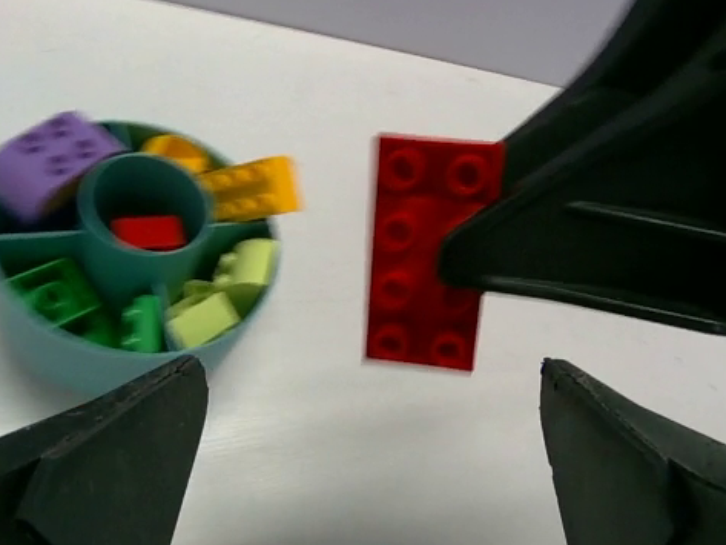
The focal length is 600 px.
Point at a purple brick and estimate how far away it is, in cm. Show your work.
Location: (37, 171)
Endpoints: (0, 203), (92, 123)
Size in pixels = sqrt((92 - 0)^2 + (203 - 123)^2) = 122 px
Real size: about 5.9 cm
Distance from the camera = focal length * real size / size in pixels = 600 * 5.9 / 122 = 29.0 cm
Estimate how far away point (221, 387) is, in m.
0.399
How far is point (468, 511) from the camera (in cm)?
44.1
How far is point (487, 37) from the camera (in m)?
0.697
